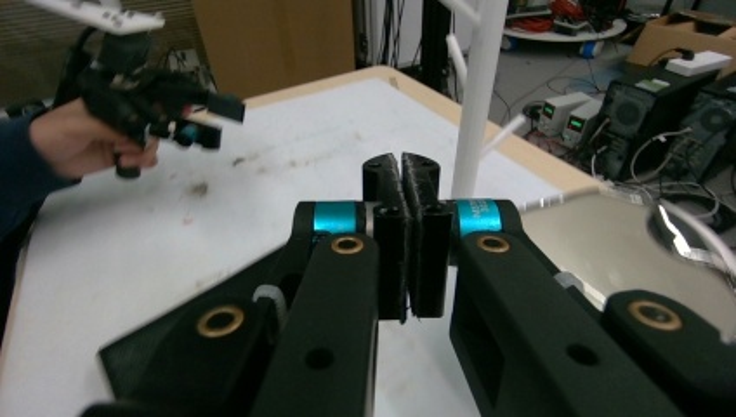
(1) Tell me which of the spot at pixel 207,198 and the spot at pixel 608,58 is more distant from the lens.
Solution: The spot at pixel 608,58
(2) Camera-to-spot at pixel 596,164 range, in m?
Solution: ~1.465 m
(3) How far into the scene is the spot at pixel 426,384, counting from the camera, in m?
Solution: ~0.249 m
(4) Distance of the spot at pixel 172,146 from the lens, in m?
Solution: ~0.515 m
